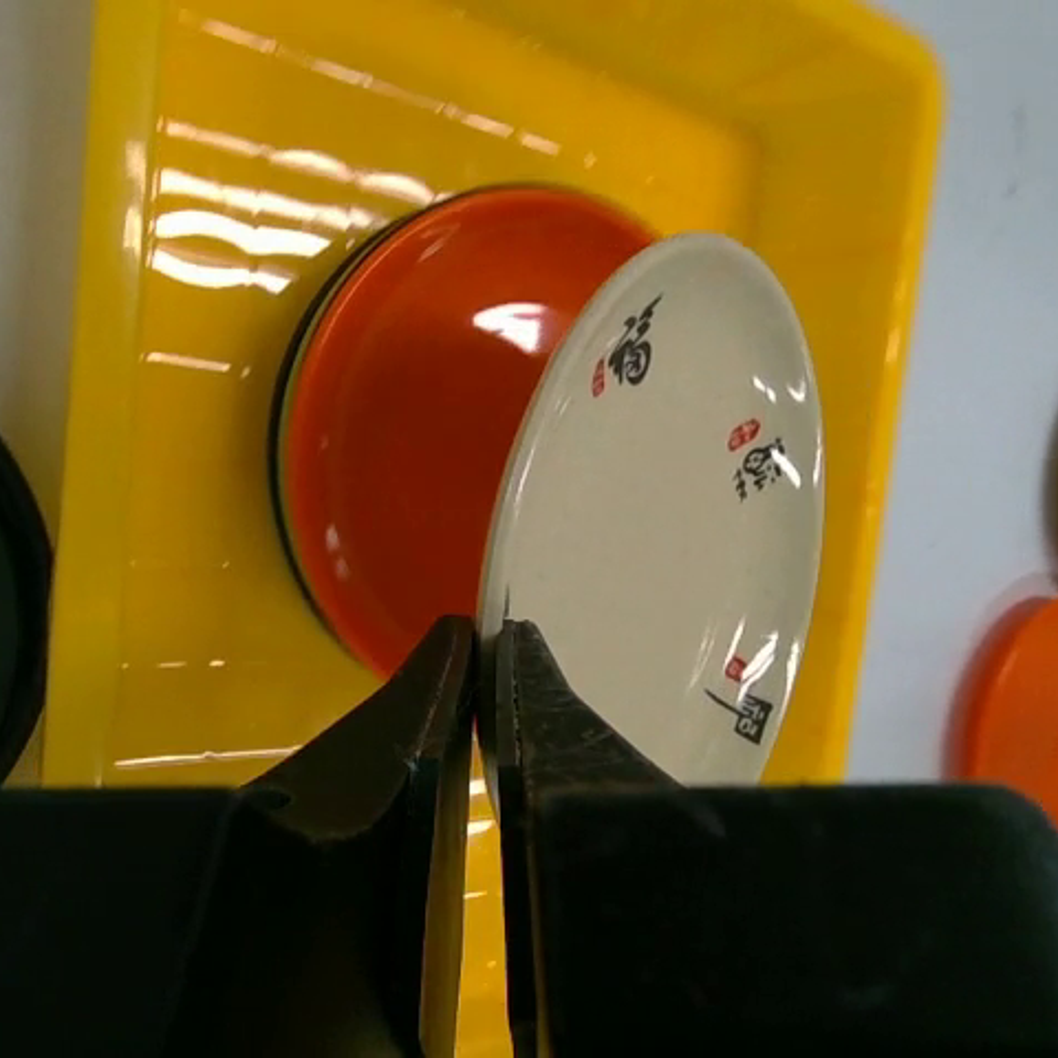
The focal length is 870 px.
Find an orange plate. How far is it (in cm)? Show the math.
Pixel: (428, 347)
Opposite edges: (321, 610), (525, 188)
Size in pixels = √((525 − 321)² + (610 − 188)²) = 469 px
True size ≈ 12.1 cm
Depth = focal length × true size / size in pixels = 870 × 12.1 / 469 = 22.4 cm
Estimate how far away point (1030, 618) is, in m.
0.45
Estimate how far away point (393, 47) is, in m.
0.24
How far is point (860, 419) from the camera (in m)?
0.29
